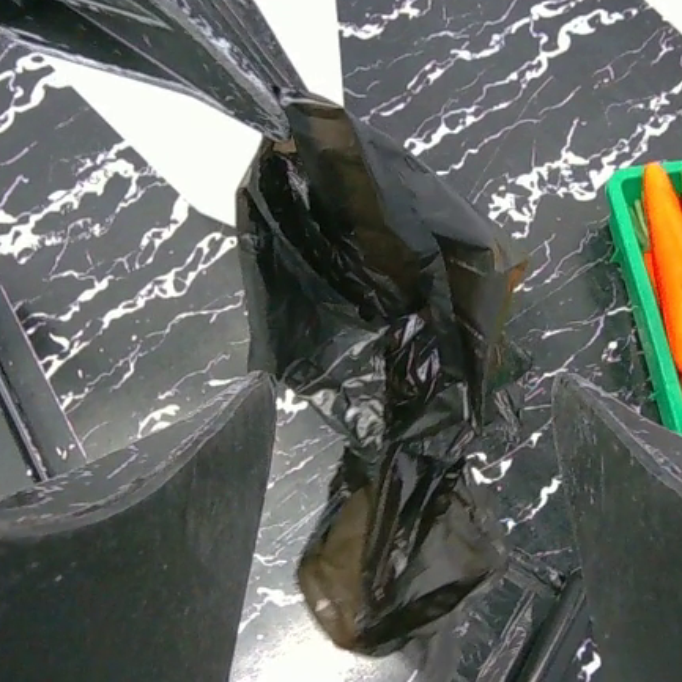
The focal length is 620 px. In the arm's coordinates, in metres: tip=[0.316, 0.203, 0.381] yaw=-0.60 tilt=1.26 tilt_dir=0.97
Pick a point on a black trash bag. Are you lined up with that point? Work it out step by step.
Black trash bag: at (380, 281)
Where the gripper would land, going straight down: (432, 509)
Gap right in the picture ≈ -0.012 m
Gap up in the picture ≈ 0.045 m
Picture right, in the arm's axes = (cos(yaw), sin(yaw)) = (cos(-0.60), sin(-0.60)) = (0.825, -0.565)
Picture up, in the arm's axes = (-sin(yaw), cos(yaw)) = (0.565, 0.825)
Move = gap right × picture right + gap up × picture up = -0.012 × (0.825, -0.565) + 0.045 × (0.565, 0.825) = (0.016, 0.044) m
Goal = tip + move = (0.316, 0.203) + (0.016, 0.044) = (0.332, 0.247) m
Distance to move = √(0.016² + 0.044²) = 0.047 m
Lined up (within 0.02 m)? 0.047 ≥ 0.02, so no
